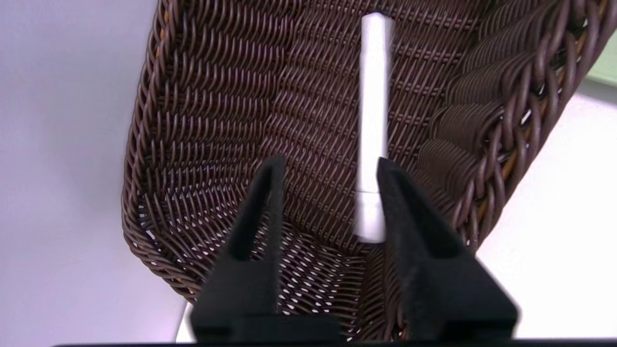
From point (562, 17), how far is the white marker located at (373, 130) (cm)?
It comes to 12.4 centimeters.
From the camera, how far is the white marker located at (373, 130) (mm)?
218 millimeters from the camera.
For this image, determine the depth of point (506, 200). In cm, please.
About 11.5 centimeters from the camera.
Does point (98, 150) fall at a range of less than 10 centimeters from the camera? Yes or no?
No
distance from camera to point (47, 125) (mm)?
Approximately 172 millimeters.
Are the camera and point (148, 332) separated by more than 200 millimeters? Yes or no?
Yes
